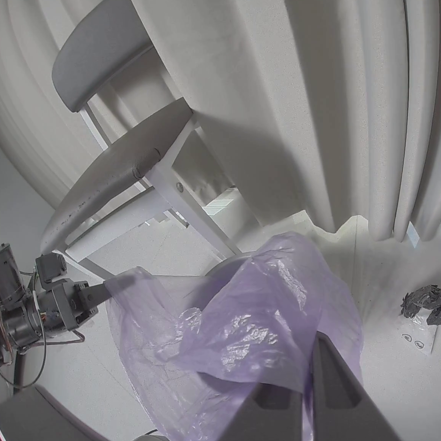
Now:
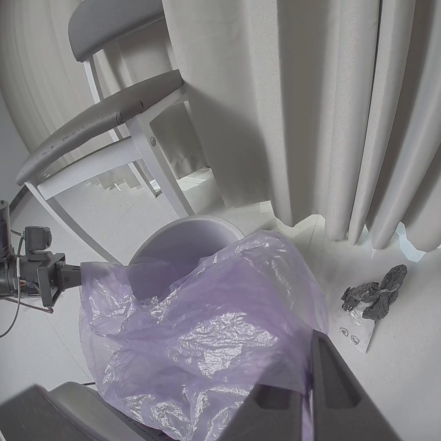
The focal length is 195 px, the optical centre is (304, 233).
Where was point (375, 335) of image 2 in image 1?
[438, 336]
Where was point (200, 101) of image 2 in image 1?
[215, 126]
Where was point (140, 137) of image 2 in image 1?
[165, 186]
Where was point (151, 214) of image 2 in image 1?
[185, 246]
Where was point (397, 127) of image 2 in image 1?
[434, 116]
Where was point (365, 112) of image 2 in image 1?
[404, 108]
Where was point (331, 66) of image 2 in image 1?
[352, 62]
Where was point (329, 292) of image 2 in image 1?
[385, 299]
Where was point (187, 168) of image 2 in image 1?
[212, 193]
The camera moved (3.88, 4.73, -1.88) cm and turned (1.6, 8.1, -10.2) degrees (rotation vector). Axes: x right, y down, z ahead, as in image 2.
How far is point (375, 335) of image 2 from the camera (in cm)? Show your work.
In image 1: (438, 336)
Lens distortion: too large to triangulate
Depth by eye ≈ 41.7 cm
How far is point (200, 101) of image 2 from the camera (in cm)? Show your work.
In image 1: (215, 126)
Lens distortion: too large to triangulate
Depth by eye ≈ 35.2 cm
